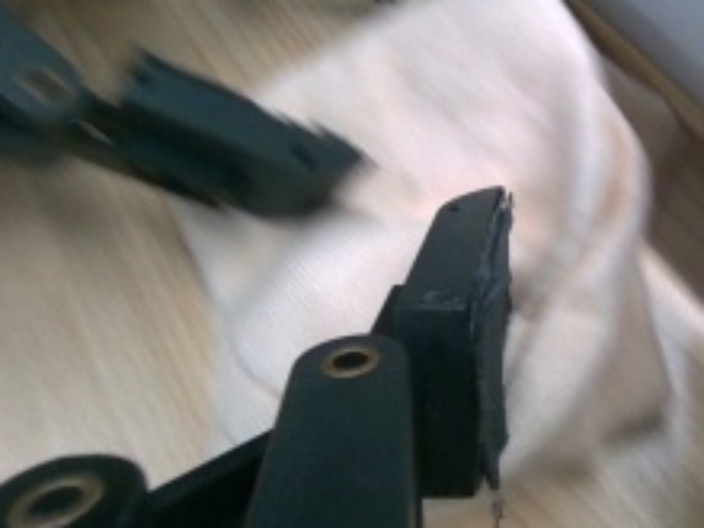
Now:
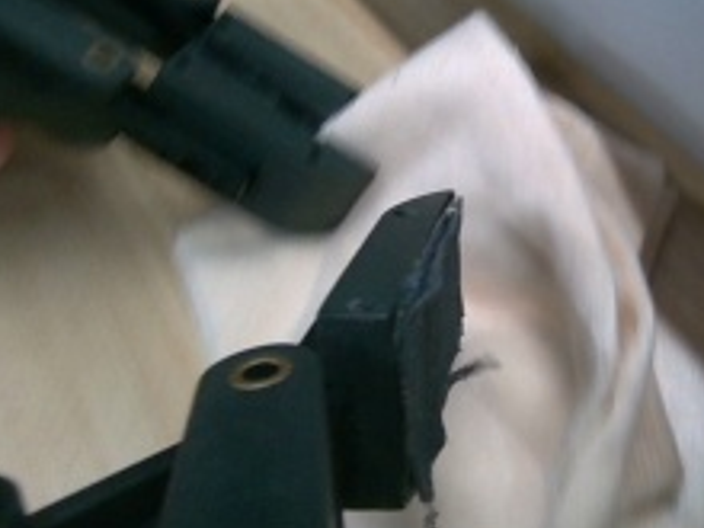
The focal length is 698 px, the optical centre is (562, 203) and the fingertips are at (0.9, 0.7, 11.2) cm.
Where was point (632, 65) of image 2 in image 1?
[642, 7]
